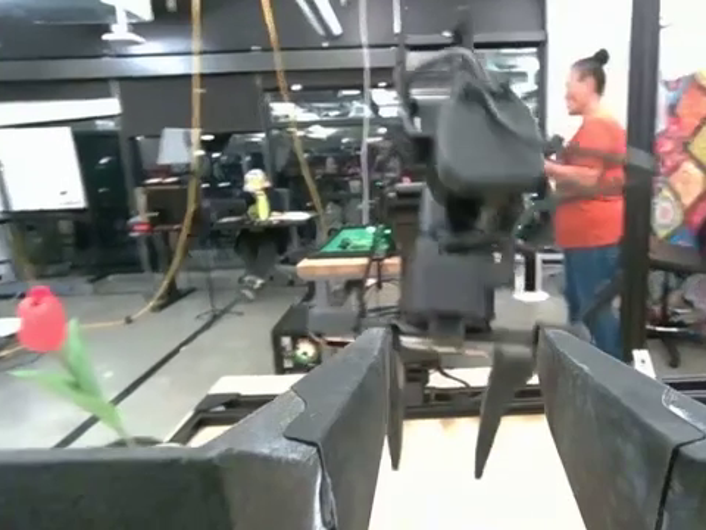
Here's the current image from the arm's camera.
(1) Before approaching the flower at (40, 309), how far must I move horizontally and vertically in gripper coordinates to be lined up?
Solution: It's 31.2 centimetres left and 10.2 centimetres down in the gripper's frame.
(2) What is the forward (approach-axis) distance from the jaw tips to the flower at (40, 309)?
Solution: Around 24.2 centimetres forward.
